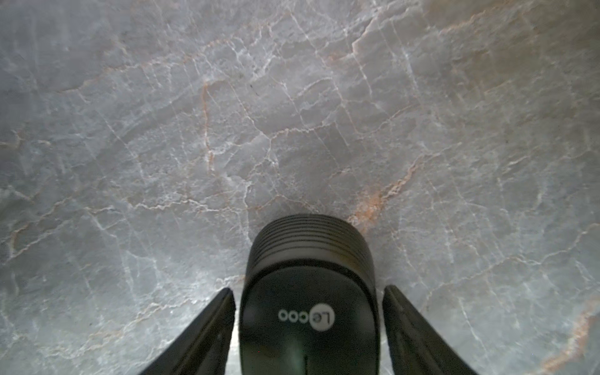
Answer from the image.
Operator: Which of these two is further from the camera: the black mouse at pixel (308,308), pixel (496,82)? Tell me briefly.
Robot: As for the black mouse at pixel (308,308) and pixel (496,82), the farther away is pixel (496,82).
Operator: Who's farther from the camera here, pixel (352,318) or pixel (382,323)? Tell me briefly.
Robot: Of pixel (352,318) and pixel (382,323), the more remote from the camera is pixel (382,323).
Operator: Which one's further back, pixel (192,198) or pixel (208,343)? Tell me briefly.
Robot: Of pixel (192,198) and pixel (208,343), the more remote from the camera is pixel (192,198).
